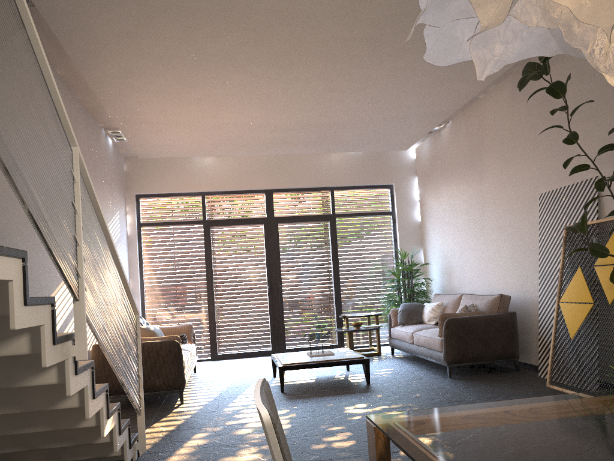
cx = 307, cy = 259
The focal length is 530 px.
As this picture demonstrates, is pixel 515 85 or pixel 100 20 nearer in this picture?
pixel 100 20

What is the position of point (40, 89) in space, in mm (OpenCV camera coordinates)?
(-1036, -660, 2064)

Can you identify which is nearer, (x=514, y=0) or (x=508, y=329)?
(x=514, y=0)

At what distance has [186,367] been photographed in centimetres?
594

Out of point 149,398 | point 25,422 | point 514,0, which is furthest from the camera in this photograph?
point 149,398

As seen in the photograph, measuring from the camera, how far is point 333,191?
31.4ft

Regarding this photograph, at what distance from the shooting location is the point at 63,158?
2308 mm

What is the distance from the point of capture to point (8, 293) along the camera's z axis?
1.88 meters

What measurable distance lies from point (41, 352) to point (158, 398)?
4190 mm

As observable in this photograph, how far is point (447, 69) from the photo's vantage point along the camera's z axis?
5804 mm

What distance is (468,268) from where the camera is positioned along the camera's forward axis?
309 inches

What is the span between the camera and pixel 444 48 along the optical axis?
1.36 m

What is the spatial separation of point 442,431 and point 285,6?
3.78 metres

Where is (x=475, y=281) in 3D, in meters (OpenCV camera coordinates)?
(2.43, 0.32, 7.67)

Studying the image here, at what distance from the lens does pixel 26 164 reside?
1.87m

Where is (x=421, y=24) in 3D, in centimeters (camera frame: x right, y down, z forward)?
(102, -210, 475)

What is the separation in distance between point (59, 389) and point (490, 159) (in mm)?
6011

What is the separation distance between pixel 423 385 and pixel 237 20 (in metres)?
4.07

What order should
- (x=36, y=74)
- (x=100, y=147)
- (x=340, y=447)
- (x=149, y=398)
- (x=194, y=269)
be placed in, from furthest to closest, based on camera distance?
1. (x=194, y=269)
2. (x=100, y=147)
3. (x=149, y=398)
4. (x=340, y=447)
5. (x=36, y=74)

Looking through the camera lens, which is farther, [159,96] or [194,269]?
[194,269]

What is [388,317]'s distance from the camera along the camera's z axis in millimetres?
8283

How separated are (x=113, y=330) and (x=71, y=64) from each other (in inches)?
138

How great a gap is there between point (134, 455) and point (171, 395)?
239 cm
